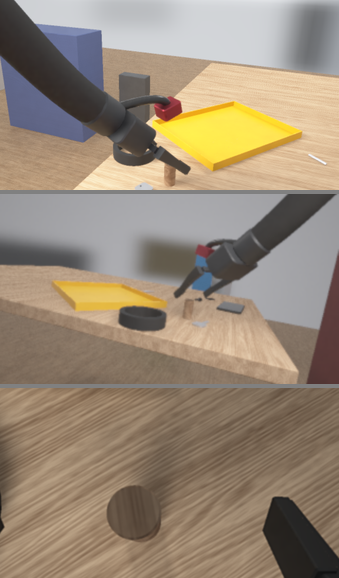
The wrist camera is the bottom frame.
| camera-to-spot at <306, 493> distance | 15cm |
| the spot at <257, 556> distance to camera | 14cm |
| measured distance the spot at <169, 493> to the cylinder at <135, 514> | 5cm |
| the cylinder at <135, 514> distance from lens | 10cm |
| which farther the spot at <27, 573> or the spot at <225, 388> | The spot at <225, 388> |
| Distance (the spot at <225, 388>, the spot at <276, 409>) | 3cm |
